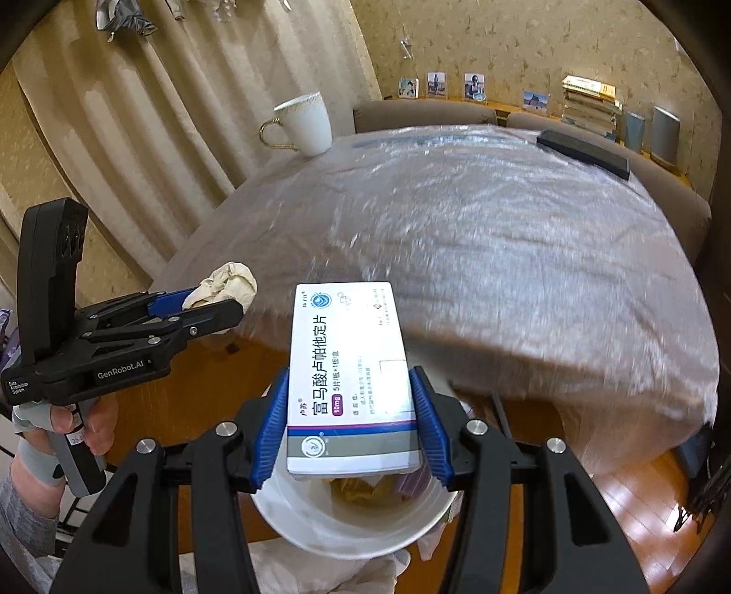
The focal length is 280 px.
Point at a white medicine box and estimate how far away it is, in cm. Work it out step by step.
Position in the image: (350, 375)
Edges: (288, 381), (409, 377)
Span in pixels = sqrt((409 - 288)**2 + (381 - 377)**2) = 121 px
Actual span ~ 4.6 cm
Depth = focal length * actual span / span in pixels = 280 * 4.6 / 121 = 10.6 cm
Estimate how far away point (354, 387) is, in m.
0.10
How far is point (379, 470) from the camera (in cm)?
8.6
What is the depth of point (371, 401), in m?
0.10
